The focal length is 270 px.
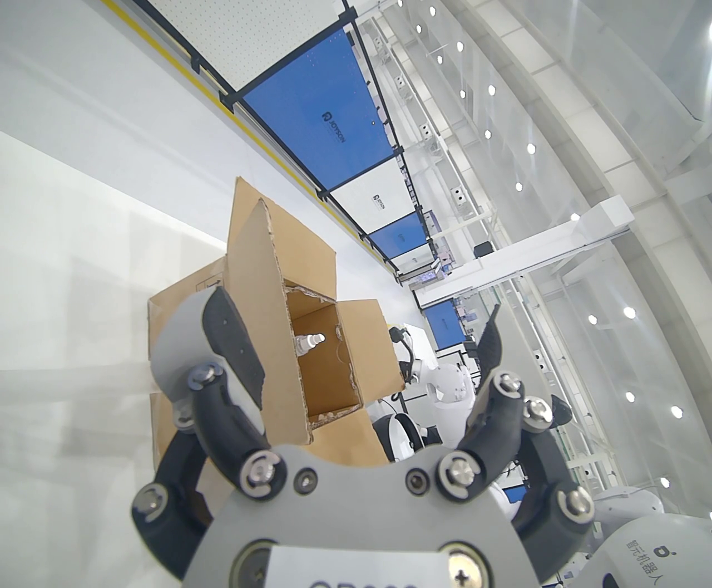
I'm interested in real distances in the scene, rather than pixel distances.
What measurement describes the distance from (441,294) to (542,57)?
23.940 ft

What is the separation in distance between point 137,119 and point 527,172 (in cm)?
935.2

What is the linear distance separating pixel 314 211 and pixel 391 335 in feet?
8.48

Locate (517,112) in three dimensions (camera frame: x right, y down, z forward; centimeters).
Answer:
(456.5, -537.2, 757.1)

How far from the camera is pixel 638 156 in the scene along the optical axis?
5767mm

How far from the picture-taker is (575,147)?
6.55m

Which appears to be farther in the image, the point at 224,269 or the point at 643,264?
the point at 643,264

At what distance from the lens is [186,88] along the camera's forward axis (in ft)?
5.32

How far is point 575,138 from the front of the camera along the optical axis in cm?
642.0

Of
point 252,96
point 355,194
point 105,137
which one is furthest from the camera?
point 355,194

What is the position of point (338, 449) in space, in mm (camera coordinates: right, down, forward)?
(-36, 230, 389)

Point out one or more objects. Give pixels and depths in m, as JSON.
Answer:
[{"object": "bottle", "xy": [310, 342], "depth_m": 0.522}]

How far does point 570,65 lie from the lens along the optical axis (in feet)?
21.43

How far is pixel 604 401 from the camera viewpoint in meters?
7.37

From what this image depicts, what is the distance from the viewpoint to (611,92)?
5884 millimetres

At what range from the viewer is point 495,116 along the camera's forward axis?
8.09 meters

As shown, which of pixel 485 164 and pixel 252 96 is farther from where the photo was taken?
pixel 485 164

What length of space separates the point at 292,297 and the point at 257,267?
259 millimetres
